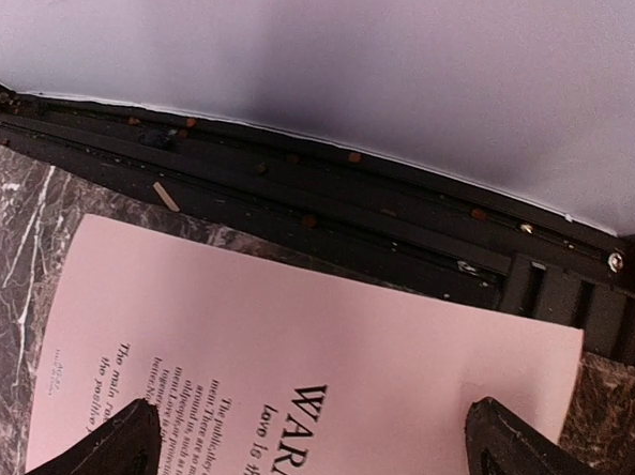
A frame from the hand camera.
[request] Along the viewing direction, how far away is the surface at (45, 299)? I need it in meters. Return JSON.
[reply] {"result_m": 0.213}
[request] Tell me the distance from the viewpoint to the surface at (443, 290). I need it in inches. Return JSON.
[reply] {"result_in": 6.5}
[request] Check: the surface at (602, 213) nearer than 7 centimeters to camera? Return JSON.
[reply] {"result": false}
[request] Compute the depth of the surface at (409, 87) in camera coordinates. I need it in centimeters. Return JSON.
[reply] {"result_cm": 13.3}
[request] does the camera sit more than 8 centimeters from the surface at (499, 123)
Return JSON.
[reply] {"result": true}
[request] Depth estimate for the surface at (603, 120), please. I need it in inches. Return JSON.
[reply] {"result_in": 3.8}
